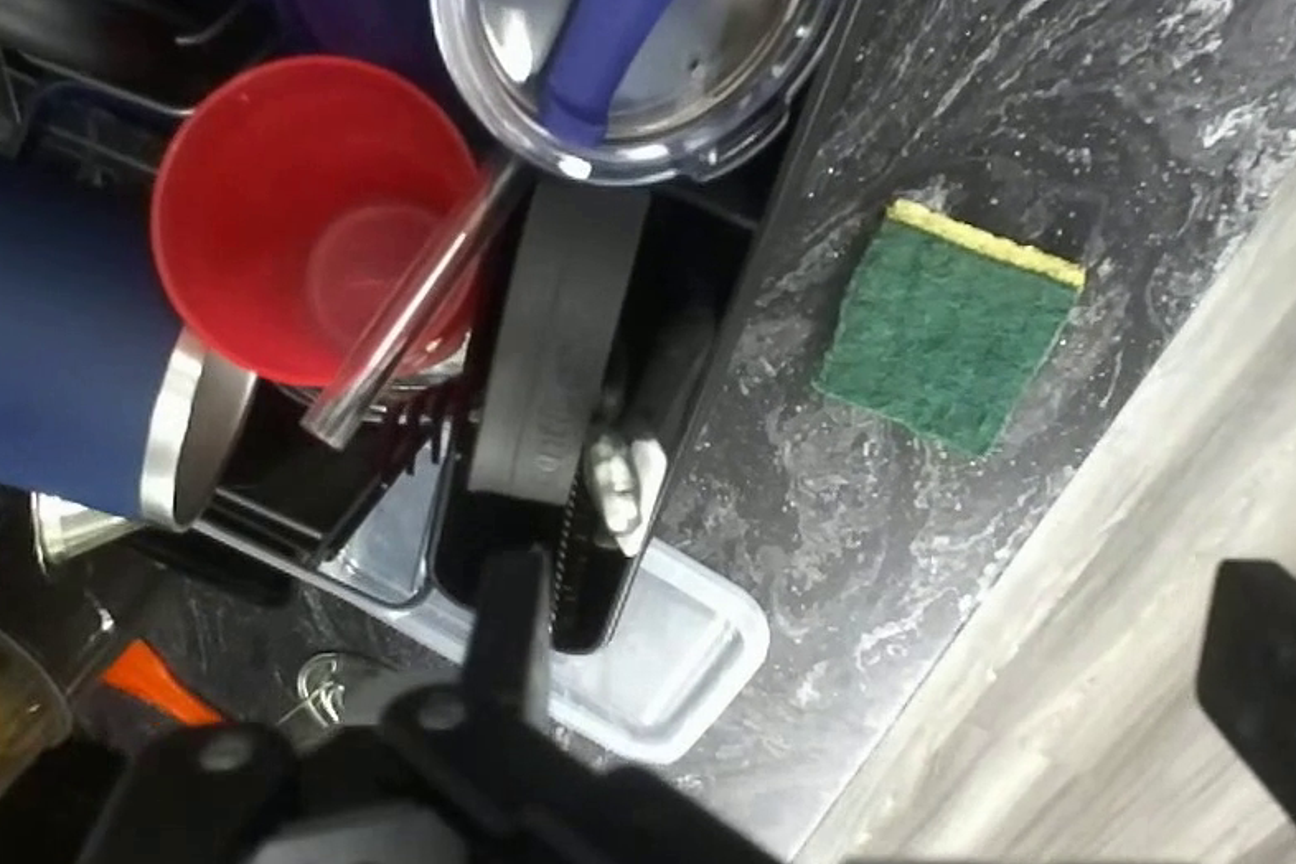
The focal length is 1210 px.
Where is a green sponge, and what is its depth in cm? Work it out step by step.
Location: (958, 302)
Endpoints: (849, 287), (1039, 366)
Apparent size = √((1039 − 849)² + (366 − 287)²) = 206 px
Actual size ≈ 7.2 cm
Depth = focal length × actual size ÷ apparent size = 1210 × 7.2 ÷ 206 = 42.3 cm
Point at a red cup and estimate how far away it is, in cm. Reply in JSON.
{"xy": [320, 167], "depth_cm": 33.2}
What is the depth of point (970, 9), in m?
0.376
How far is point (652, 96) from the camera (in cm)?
25.1
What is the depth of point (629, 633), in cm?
62.8
